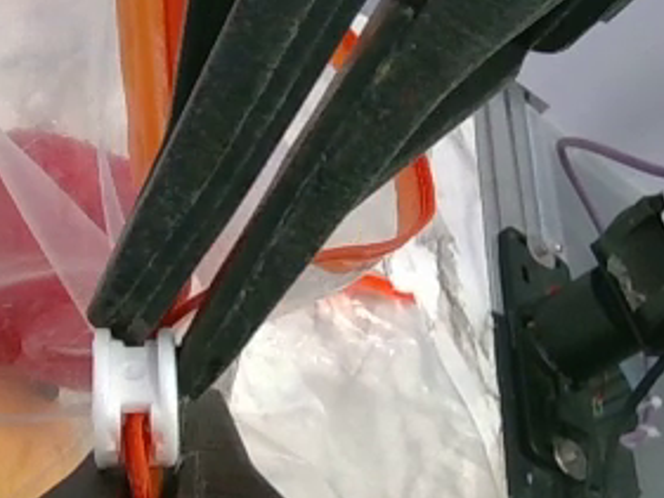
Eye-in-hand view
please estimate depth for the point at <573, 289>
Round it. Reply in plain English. The point at <573, 289> sits 63 centimeters from the camera.
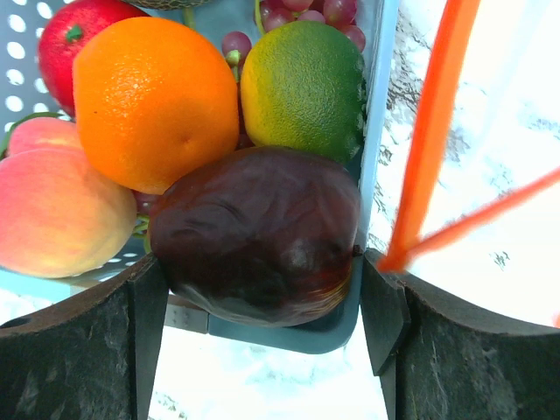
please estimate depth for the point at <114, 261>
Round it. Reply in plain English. The point at <114, 261> sits 20 centimeters from the camera.
